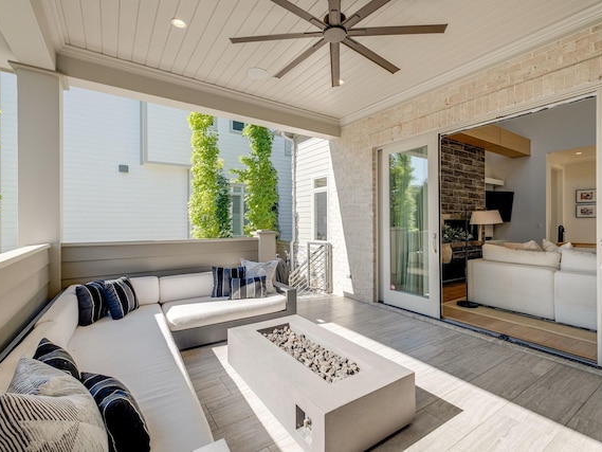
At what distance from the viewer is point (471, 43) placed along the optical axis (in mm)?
3091

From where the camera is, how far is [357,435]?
5.62 ft

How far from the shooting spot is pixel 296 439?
1839mm

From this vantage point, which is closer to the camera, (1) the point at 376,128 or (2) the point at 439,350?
(2) the point at 439,350

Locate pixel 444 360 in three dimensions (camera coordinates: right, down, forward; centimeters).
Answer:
(139, 130, 287)

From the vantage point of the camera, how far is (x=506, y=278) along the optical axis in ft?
14.1

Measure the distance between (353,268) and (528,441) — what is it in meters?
3.56

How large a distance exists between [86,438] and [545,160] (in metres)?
9.39

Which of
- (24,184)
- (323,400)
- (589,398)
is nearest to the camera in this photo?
(323,400)

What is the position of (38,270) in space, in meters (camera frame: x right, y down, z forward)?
(-2.33, 0.40, 2.74)

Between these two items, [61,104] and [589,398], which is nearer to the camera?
[589,398]

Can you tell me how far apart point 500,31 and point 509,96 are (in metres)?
0.66

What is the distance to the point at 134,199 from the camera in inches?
280

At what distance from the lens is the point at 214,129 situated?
317 inches

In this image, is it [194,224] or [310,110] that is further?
[194,224]

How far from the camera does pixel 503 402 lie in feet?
7.13

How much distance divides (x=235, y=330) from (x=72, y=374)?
1479 millimetres

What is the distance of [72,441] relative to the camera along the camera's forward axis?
3.04 feet

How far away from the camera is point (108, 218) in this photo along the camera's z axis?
270 inches

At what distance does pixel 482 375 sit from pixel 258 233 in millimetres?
3343

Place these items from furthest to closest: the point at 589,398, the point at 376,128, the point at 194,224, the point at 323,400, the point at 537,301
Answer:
the point at 194,224, the point at 376,128, the point at 537,301, the point at 589,398, the point at 323,400

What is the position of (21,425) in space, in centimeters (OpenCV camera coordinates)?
(-75, 53, 83)

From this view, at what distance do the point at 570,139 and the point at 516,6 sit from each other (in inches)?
240
